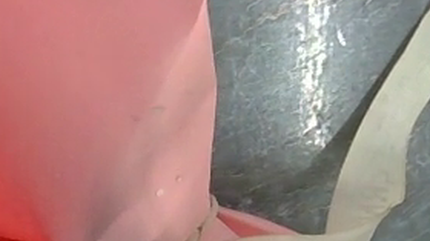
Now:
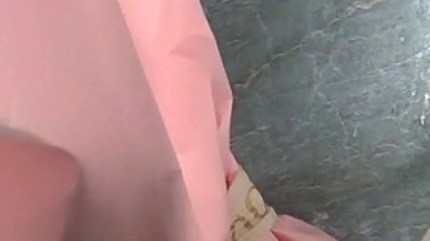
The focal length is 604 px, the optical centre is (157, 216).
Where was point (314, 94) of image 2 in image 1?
[234, 92]
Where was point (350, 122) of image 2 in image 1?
[266, 116]
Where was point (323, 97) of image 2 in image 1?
[242, 95]
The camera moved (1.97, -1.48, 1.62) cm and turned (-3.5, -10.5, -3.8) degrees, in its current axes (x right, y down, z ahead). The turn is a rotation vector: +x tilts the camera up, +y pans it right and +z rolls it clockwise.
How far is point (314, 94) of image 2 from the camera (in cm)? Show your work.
In image 1: (234, 92)
Lens distortion: small
Without the rotation = (234, 92) rotated by (3.5, 10.5, 3.8) degrees = (363, 56)
Disparity in x = 363 - 314 = 49 px
Pixels from centre = 363 - 157 = 206 px
Depth = (focal length * move right - pixels from centre * move ahead) / disparity = (604 * 1.97 - 206 * 1.62) / 49 = (1189.88 - 333.72) / 49 = 856.16 / 49 = 17.5 cm
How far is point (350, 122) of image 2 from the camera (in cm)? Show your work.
In image 1: (266, 116)
Lens distortion: small
Without the rotation = (266, 116) rotated by (3.5, 10.5, 3.8) degrees = (396, 83)
Disparity in x = 396 - 350 = 46 px
Pixels from centre = 396 - 157 = 239 px
Depth = (focal length * move right - pixels from centre * move ahead) / disparity = (604 * 1.97 - 239 * 1.62) / 46 = (1189.88 - 387.18) / 46 = 802.7 / 46 = 17.4 cm
